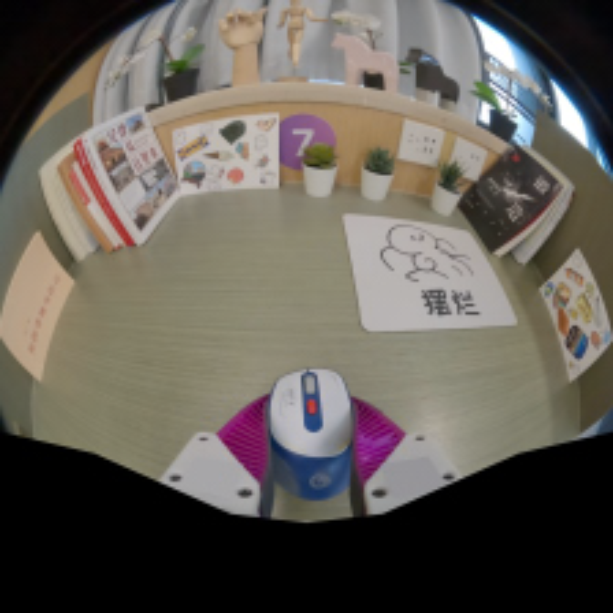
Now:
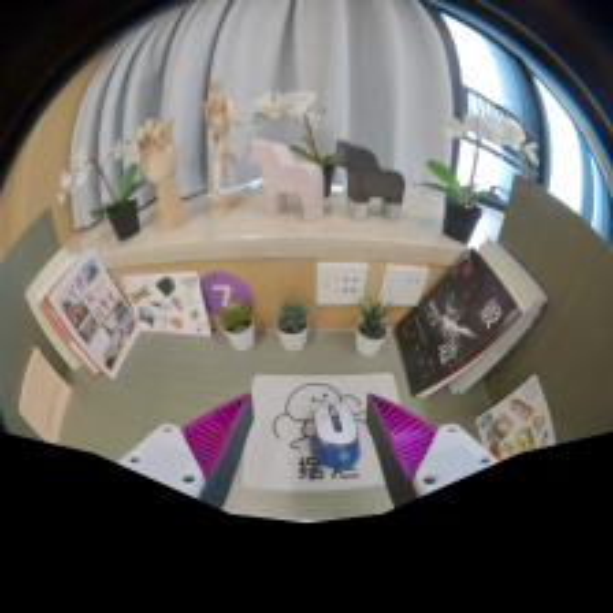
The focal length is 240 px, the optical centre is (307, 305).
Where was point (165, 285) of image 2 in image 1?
[232, 131]
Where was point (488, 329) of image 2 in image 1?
[543, 195]
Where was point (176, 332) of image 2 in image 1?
[231, 188]
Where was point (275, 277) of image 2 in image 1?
[362, 125]
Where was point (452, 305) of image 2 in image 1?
[510, 179]
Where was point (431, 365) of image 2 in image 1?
[502, 224]
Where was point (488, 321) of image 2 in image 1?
[542, 189]
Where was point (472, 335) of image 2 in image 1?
[531, 199]
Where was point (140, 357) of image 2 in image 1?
[183, 215]
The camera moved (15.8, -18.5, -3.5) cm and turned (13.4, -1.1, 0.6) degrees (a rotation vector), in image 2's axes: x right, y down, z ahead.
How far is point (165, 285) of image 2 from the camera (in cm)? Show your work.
Match in image 1: (232, 131)
Lens distortion: too large to triangulate
Depth by eye ≈ 42.4 cm
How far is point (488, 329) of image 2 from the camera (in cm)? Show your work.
Match in image 1: (543, 195)
Lens distortion: too large to triangulate
Depth by eye ≈ 28.0 cm
